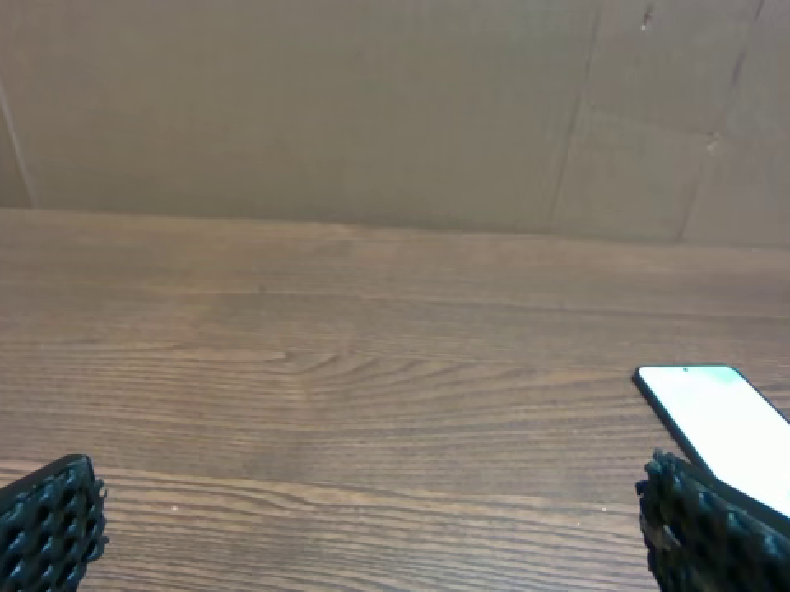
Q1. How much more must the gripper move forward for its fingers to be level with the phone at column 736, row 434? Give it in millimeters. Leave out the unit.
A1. 187

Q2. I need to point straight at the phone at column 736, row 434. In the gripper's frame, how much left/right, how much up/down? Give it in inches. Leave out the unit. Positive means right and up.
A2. 9.3, -5.9

